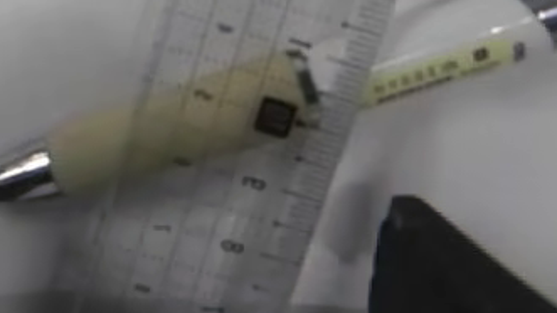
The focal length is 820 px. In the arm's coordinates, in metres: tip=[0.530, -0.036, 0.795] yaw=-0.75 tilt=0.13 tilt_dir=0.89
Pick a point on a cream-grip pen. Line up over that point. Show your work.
Cream-grip pen: at (307, 100)
Going straight down, the gripper lands at: (172, 223)
Gap right in the image ~ 0.018 m
Gap up in the image ~ 0.020 m
Image right, in the arm's axes = (cos(yaw), sin(yaw)) = (cos(-0.75), sin(-0.75)) = (0.732, -0.682)
Image up, in the arm's axes = (-sin(yaw), cos(yaw)) = (0.682, 0.732)
Move = gap right * image right + gap up * image up = 0.018 * (0.732, -0.682) + 0.020 * (0.682, 0.732) = (0.027, 0.002) m
Goal = tip + move = (0.530, -0.036) + (0.027, 0.002) = (0.557, -0.034) m
Length of the move = sqrt(0.027**2 + 0.002**2) = 0.027 m
Lined up before moving (within 0.02 m)? 0.027 >= 0.02, so no
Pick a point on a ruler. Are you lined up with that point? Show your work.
Ruler: at (286, 66)
Going straight down, the gripper lands at: (172, 223)
Gap right in the image ~ 0.015 m
Gap up in the image ~ 0.025 m
Image right, in the arm's axes = (cos(yaw), sin(yaw)) = (cos(-0.75), sin(-0.75)) = (0.732, -0.682)
Image up, in the arm's axes = (-sin(yaw), cos(yaw)) = (0.682, 0.732)
Move = gap right * image right + gap up * image up = 0.015 * (0.732, -0.682) + 0.025 * (0.682, 0.732) = (0.028, 0.008) m
Goal = tip + move = (0.530, -0.036) + (0.028, 0.008) = (0.558, -0.028) m
Length of the move = sqrt(0.028**2 + 0.008**2) = 0.029 m
Lined up (within 0.02 m)? 0.029 >= 0.02, so no
